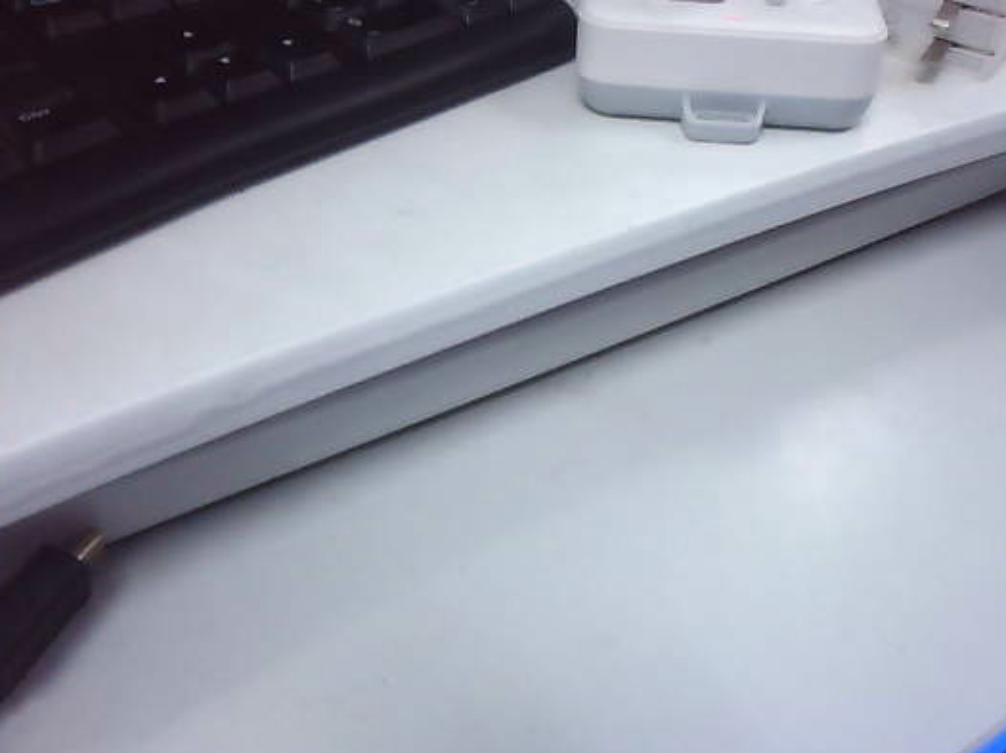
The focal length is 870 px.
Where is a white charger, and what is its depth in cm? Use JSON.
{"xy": [731, 67], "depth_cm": 24.8}
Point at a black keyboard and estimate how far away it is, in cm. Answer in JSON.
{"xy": [131, 109], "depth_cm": 21.9}
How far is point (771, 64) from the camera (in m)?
0.246
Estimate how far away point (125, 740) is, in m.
0.181
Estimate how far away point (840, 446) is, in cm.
24.7
